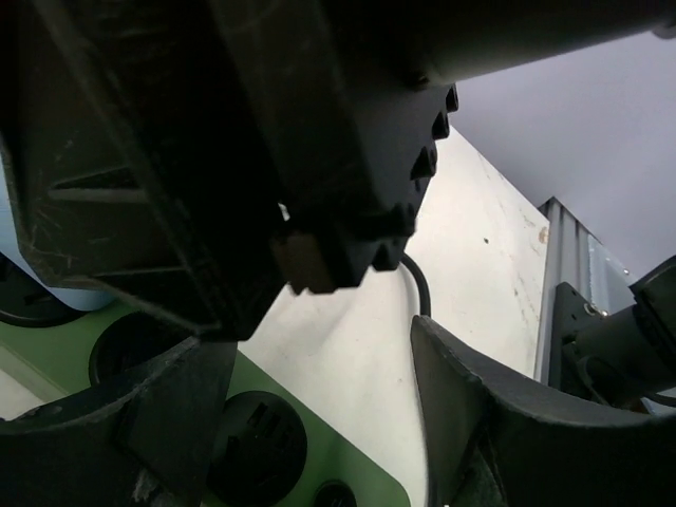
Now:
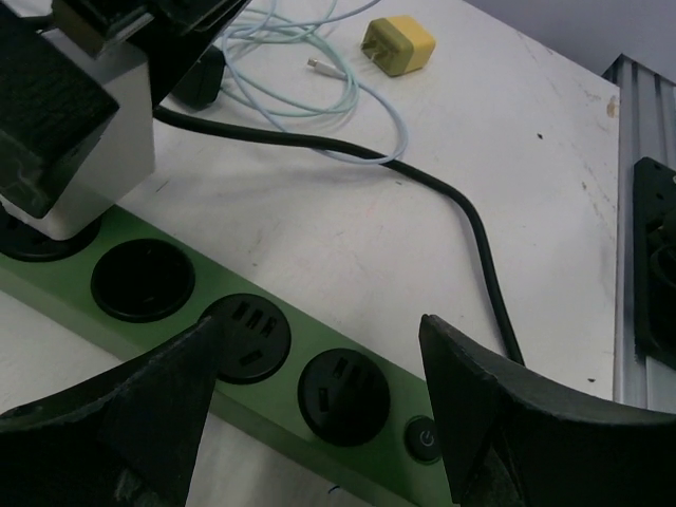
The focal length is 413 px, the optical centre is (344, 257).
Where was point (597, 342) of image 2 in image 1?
hidden
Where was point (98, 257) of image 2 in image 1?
moved
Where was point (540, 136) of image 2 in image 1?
[486, 241]
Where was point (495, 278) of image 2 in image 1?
hidden
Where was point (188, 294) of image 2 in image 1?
moved
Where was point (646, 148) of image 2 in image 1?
[566, 275]
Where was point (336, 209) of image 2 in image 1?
hidden
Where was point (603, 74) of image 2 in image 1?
[538, 207]
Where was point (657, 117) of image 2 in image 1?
[575, 254]
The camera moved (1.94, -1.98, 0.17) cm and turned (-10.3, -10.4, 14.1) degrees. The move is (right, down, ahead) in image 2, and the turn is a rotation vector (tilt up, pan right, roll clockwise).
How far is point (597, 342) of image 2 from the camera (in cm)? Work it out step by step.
In image 1: hidden, so can't triangulate
Estimated depth ≈ 24.6 cm
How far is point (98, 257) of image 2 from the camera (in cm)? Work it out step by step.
In image 1: it moved, so can't triangulate
Estimated depth ≈ 15.9 cm
